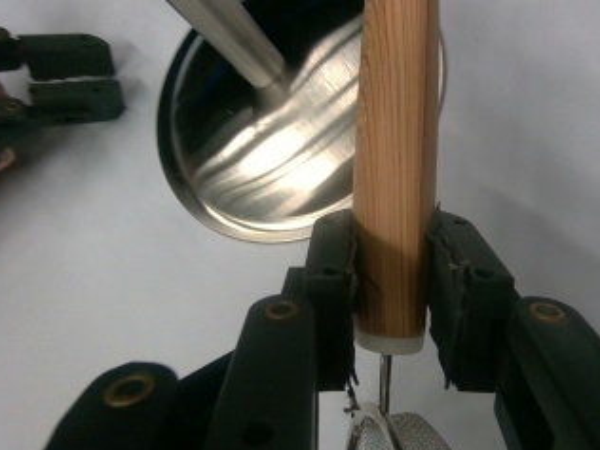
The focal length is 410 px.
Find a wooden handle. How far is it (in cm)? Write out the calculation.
Pixel: (397, 143)
Edges: (354, 173), (435, 179)
Size in pixels = sqrt((435 - 354)**2 + (179 - 173)**2) = 81 px
Actual size ~ 2.0 cm
Distance = focal length * actual size / size in pixels = 410 * 2.0 / 81 = 10.1 cm
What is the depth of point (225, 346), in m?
0.183
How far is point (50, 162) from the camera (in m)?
0.245
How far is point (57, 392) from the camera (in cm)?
20.7
